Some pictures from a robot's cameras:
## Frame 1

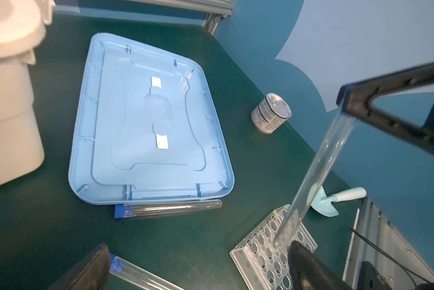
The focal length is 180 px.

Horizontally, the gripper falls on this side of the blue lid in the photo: right
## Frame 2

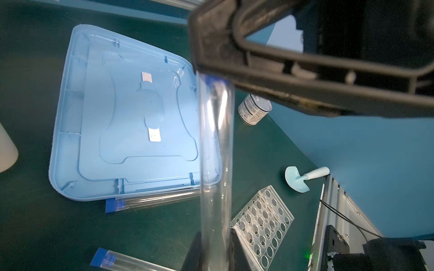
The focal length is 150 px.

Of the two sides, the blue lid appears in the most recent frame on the left.
